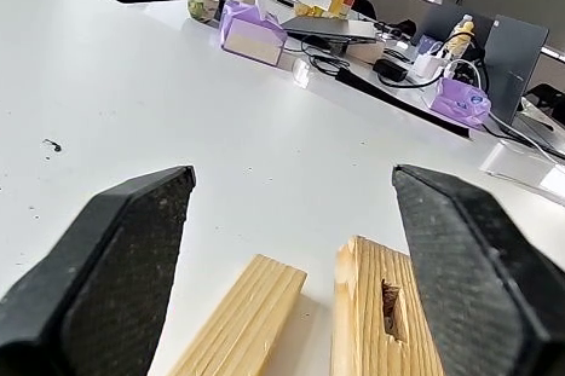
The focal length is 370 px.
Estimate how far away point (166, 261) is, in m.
0.084
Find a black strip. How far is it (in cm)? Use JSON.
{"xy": [346, 76], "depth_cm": 72.6}
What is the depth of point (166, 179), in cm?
8.6
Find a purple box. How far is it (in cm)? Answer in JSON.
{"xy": [257, 38], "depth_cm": 59.4}
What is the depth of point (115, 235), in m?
0.063
